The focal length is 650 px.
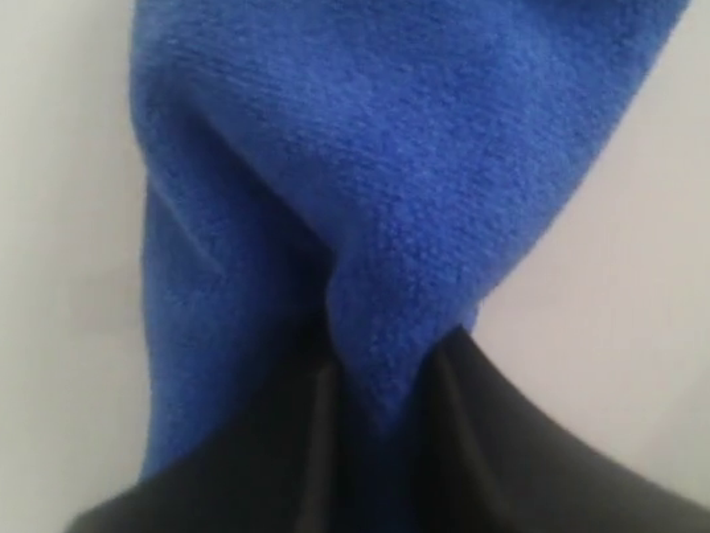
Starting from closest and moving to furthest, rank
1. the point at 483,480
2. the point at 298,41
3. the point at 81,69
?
the point at 483,480
the point at 298,41
the point at 81,69

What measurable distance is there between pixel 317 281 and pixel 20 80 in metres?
0.077

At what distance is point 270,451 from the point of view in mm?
77

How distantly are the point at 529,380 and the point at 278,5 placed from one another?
9.8cm

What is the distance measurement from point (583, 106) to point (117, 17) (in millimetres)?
94

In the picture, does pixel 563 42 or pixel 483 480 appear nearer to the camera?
pixel 483 480

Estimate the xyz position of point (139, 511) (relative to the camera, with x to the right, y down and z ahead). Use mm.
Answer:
(-20, 23, 63)

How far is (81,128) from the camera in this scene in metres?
0.137

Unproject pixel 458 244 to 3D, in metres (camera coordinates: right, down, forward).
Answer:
(0.016, -0.003, 0.097)

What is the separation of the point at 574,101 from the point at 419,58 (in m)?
0.026

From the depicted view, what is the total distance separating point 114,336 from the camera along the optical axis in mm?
145

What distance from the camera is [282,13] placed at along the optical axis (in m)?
0.096

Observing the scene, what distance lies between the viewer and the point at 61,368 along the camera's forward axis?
0.146 metres

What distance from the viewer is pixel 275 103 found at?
3.73 inches

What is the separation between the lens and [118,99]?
137 millimetres

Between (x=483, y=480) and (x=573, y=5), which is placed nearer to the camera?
(x=483, y=480)

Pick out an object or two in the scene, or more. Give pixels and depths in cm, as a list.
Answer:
- cloth [403, 146]: 9.6 cm

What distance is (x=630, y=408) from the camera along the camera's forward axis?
0.498 ft
